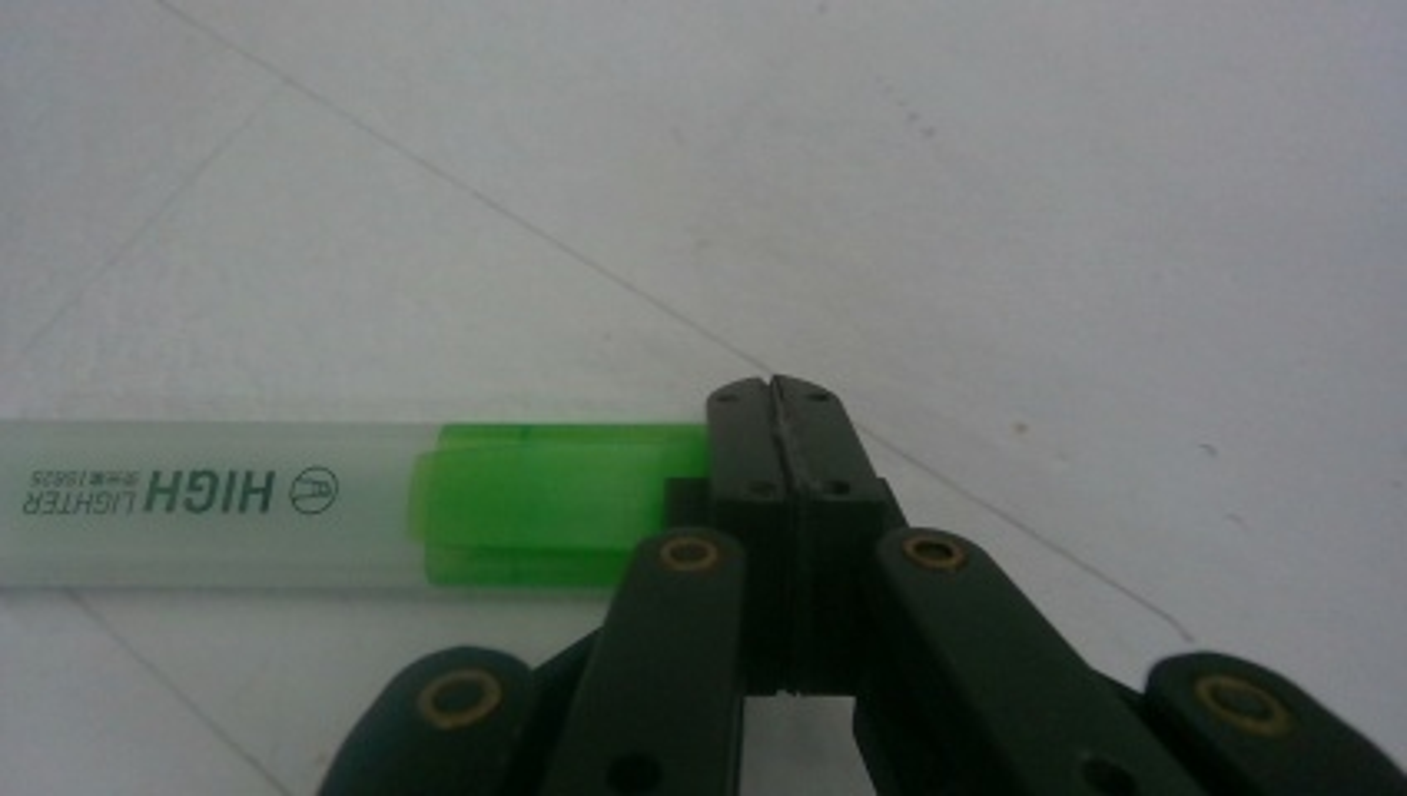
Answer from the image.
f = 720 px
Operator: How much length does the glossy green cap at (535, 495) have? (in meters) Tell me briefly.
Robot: The maximum extent of the glossy green cap at (535, 495) is roughly 0.031 meters.
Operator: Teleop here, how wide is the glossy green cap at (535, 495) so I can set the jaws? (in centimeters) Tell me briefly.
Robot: The physical width of the glossy green cap at (535, 495) comes out to 2.0 centimeters.
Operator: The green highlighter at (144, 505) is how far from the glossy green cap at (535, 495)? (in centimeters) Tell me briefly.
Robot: Straight-line distance, the glossy green cap at (535, 495) to the green highlighter at (144, 505): 6.5 centimeters.
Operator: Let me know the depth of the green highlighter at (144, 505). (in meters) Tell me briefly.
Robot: The range from the camera to the green highlighter at (144, 505) is 0.106 meters.
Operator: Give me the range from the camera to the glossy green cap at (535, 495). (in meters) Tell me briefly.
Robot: Looking through the camera, the glossy green cap at (535, 495) is about 0.088 meters away.
